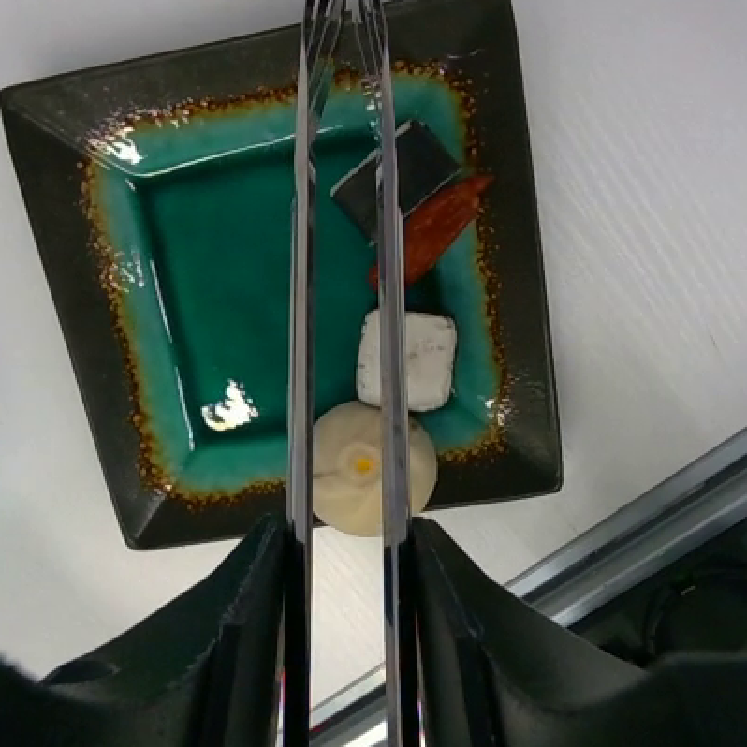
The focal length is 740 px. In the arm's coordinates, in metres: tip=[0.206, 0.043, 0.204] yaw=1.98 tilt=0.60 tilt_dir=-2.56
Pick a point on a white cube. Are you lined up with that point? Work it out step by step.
White cube: at (431, 337)
Spot straight below the gripper: (400, 380)
Error right in the image ≈ 0.012 m
Error up in the image ≈ 0.018 m
Image right, in the arm's axes = (cos(yaw), sin(yaw)) = (cos(1.98), sin(1.98)) = (-0.398, 0.917)
Image up, in the arm's axes = (-sin(yaw), cos(yaw)) = (-0.917, -0.398)
Move = error right · image right + error up · image up = 0.012 · (-0.398, 0.917) + 0.018 · (-0.917, -0.398) = (-0.021, 0.004) m
Target = tip + move = (0.206, 0.043) + (-0.021, 0.004) = (0.185, 0.047) m
Distance to move = √((-0.021)² + 0.004²) = 0.021 m
Lined up (within 0.02 m)? 0.021 ≥ 0.02, so no
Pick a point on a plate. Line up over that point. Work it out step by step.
Plate: at (152, 161)
Spot straight below the gripper: (400, 380)
Error right in the image ≈ -0.106 m
Error up in the image ≈ 0.088 m
Image right, in the arm's axes = (cos(yaw), sin(yaw)) = (cos(1.98), sin(1.98)) = (-0.398, 0.917)
Image up, in the arm's axes = (-sin(yaw), cos(yaw)) = (-0.917, -0.398)
Move = error right · image right + error up · image up = -0.106 · (-0.398, 0.917) + 0.088 · (-0.917, -0.398) = (-0.039, -0.132) m
Target = tip + move = (0.206, 0.043) + (-0.039, -0.132) = (0.167, -0.089) m
Distance to move = √((-0.039)² + (-0.132)²) = 0.138 m
Lined up before the move (within 0.02 m)? 0.138 ≥ 0.02, so no
